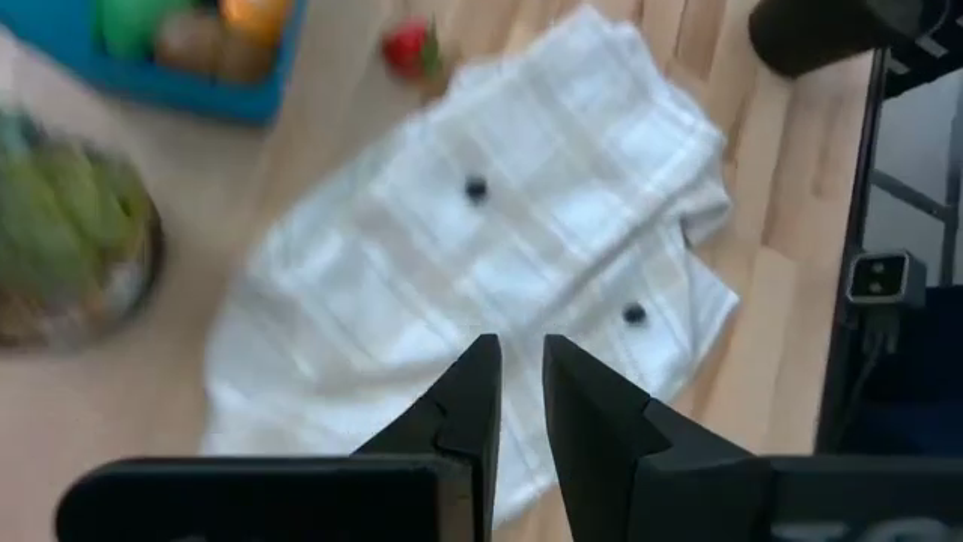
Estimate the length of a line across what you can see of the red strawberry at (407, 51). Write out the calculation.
Actual size ≈ 3.9 cm
Edges: (384, 56), (439, 45)
Size in pixels = √((439 − 384)² + (56 − 45)²) = 56 px
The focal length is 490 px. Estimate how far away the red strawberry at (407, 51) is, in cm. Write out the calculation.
Distance from the camera = focal length × actual size ÷ size in pixels = 490 × 3.9 ÷ 56 = 34.1 cm
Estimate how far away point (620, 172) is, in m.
0.367
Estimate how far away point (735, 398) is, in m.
0.392
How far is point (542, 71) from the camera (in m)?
0.349
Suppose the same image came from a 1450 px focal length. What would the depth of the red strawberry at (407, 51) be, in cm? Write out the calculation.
Distance from the camera = focal length × actual size ÷ size in pixels = 1450 × 3.9 ÷ 56 = 101.0 cm
